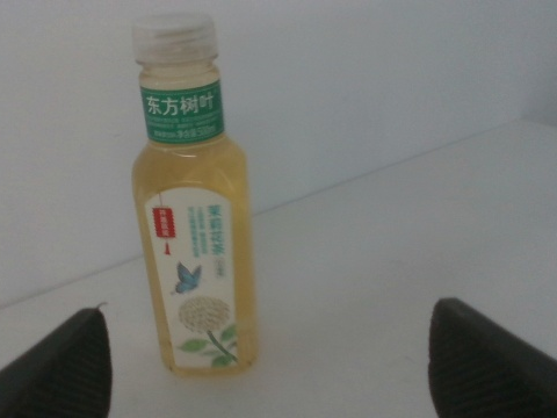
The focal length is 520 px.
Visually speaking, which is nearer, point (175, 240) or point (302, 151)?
point (175, 240)

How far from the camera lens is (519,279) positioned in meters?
0.41

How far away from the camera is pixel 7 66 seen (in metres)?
0.34

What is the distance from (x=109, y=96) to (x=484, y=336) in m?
0.35

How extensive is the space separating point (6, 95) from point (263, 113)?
0.710 feet

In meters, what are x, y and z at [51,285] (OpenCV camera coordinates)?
(-0.187, 0.063, 0.425)

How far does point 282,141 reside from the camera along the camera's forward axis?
50.7 centimetres

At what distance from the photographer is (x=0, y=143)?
359 mm

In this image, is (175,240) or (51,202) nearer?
(175,240)

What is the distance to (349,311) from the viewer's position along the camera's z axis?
1.258ft

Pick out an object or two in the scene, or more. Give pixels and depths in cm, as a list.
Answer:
- tea bottle (194, 203): 25.7 cm

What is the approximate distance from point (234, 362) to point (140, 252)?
0.603 ft

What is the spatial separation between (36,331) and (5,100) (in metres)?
0.16

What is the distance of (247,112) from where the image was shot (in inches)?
18.50

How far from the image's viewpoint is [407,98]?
58.6 centimetres

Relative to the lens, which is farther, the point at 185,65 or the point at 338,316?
the point at 338,316

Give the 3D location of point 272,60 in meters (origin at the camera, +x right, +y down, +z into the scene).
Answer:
(-0.006, -0.130, 0.464)

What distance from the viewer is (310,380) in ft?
1.07
